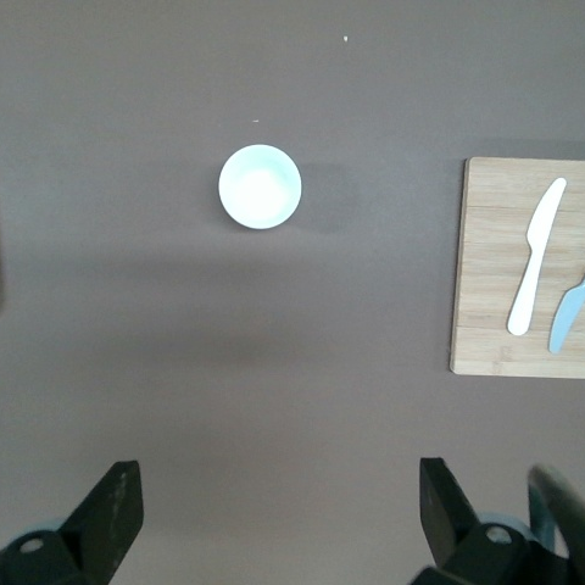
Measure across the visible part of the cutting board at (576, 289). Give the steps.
Actual size ≈ 23.7 cm
Endpoints: (574, 376), (581, 161)
Size in pixels = √((581 − 574)² + (376 − 161)²) = 215 px
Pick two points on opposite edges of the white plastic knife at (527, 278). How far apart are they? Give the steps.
Actual size ≈ 16.9 cm
Endpoints: (513, 334), (553, 182)
Size in pixels = √((553 − 513)² + (334 − 182)²) = 157 px
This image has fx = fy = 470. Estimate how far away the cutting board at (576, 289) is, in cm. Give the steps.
Distance = focal length × actual size ÷ size in pixels = 470 × 23.7 ÷ 215 = 51.8 cm
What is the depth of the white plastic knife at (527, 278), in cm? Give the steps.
Distance = focal length × actual size ÷ size in pixels = 470 × 16.9 ÷ 157 = 50.6 cm
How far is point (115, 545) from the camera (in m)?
0.128
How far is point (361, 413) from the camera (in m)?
0.549
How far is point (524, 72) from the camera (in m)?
0.499
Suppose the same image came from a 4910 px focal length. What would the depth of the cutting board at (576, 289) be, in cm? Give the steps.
Distance = focal length × actual size ÷ size in pixels = 4910 × 23.7 ÷ 215 = 541.2 cm
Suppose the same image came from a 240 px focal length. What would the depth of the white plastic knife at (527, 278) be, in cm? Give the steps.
Distance = focal length × actual size ÷ size in pixels = 240 × 16.9 ÷ 157 = 25.8 cm
